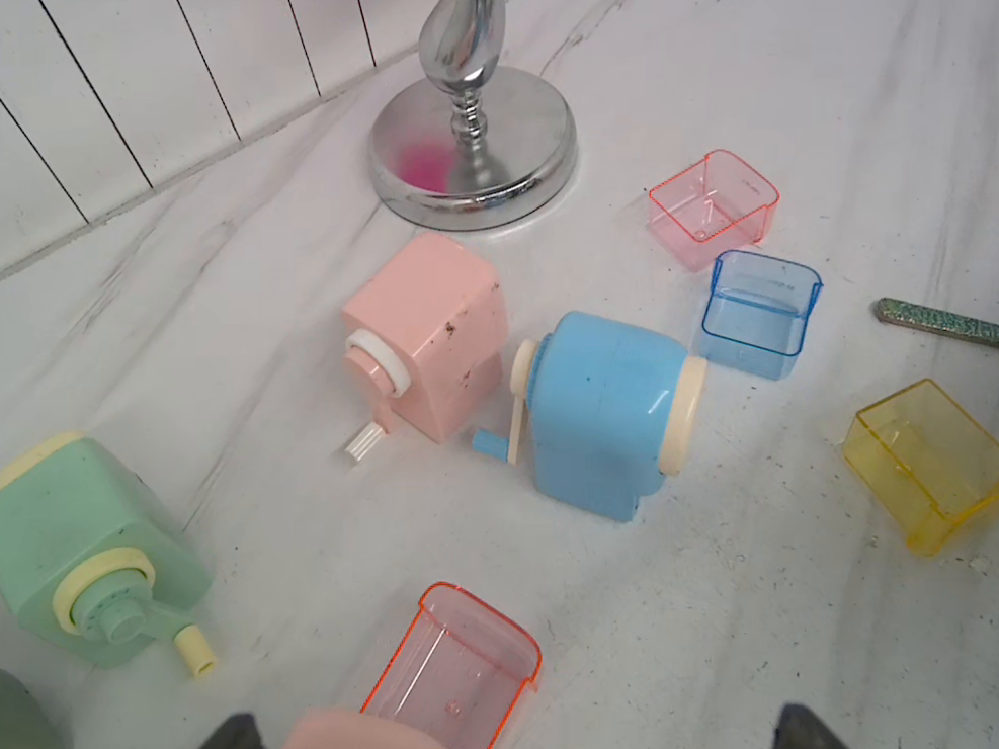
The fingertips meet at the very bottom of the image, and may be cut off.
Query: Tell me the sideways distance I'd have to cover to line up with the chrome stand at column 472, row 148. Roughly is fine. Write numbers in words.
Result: Left one centimetre.
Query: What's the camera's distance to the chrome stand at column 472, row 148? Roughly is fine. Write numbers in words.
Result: Forty-six centimetres.
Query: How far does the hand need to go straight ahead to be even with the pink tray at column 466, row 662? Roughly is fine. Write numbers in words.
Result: Fourteen centimetres.
